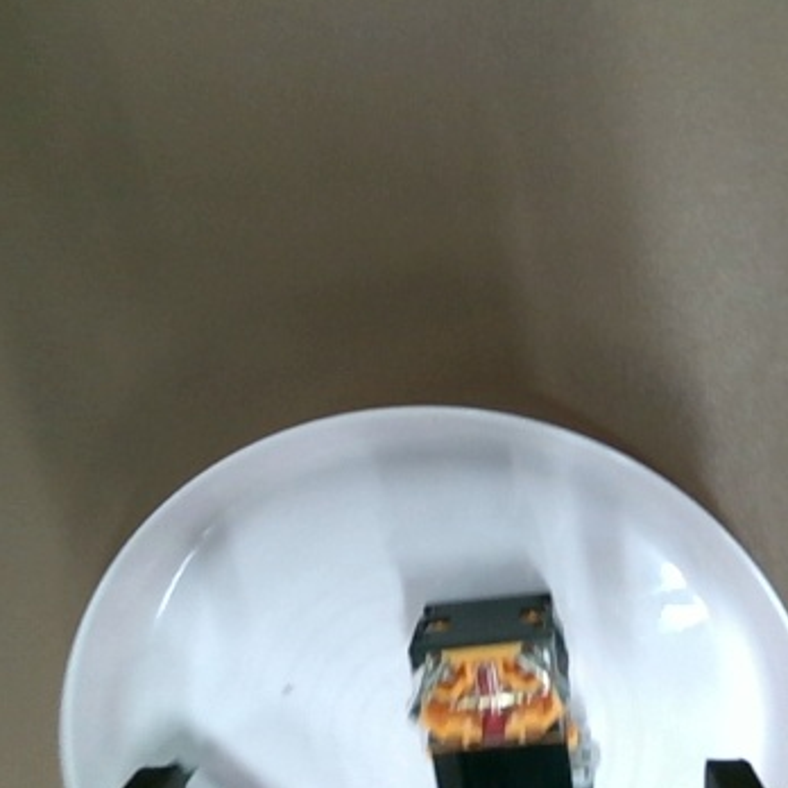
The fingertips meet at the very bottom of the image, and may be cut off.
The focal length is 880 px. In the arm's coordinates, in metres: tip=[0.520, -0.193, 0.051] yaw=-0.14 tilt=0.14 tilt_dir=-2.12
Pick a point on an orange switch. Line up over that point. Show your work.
Orange switch: at (499, 705)
Spot straight below the gripper: (460, 695)
Offset right in the image ≈ 0.008 m
Offset up in the image ≈ -0.002 m
Image right, in the arm's axes = (cos(yaw), sin(yaw)) = (cos(-0.14), sin(-0.14)) = (0.990, -0.140)
Image up, in the arm's axes = (-sin(yaw), cos(yaw)) = (0.140, 0.990)
Move = offset right × image right + offset up × image up = 0.008 × (0.990, -0.140) + (-0.002) × (0.140, 0.990) = (0.008, -0.003) m
Target = tip + move = (0.520, -0.193) + (0.008, -0.003) = (0.528, -0.196) m
Distance to move = √(0.008² + (-0.003)²) = 0.009 m
Lined up before the move (within 0.02 m)? 0.009 < 0.02, so yes
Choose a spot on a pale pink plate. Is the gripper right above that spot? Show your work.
Pale pink plate: at (725, 637)
Spot straight below the gripper: (460, 695)
Offset right in the image ≈ 0.062 m
Offset up in the image ≈ 0.004 m
Image right, in the arm's axes = (cos(yaw), sin(yaw)) = (cos(-0.14), sin(-0.14)) = (0.990, -0.140)
Image up, in the arm's axes = (-sin(yaw), cos(yaw)) = (0.140, 0.990)
Move = offset right × image right + offset up × image up = 0.062 × (0.990, -0.140) + 0.004 × (0.140, 0.990) = (0.062, -0.005) m
Target = tip + move = (0.520, -0.193) + (0.062, -0.005) = (0.582, -0.198) m
Distance to move = √(0.062² + (-0.005)²) = 0.062 m
Lined up (within 0.02 m)? 0.062 ≥ 0.02, so no
